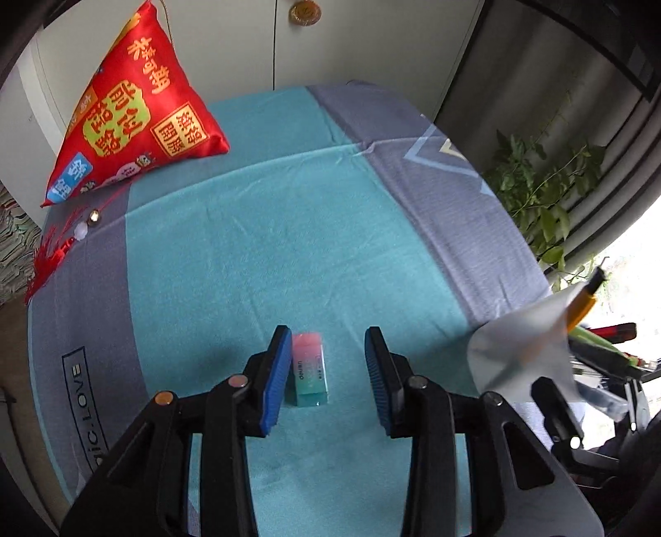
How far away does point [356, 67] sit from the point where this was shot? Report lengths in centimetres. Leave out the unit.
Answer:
47.0
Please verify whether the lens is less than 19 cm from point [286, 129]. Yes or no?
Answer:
No.
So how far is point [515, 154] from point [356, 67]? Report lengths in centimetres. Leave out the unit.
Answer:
41.7
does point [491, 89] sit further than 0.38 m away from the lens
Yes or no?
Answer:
Yes.
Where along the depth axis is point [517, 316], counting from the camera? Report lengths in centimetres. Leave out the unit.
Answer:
13.8
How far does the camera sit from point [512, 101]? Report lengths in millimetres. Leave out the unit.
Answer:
447
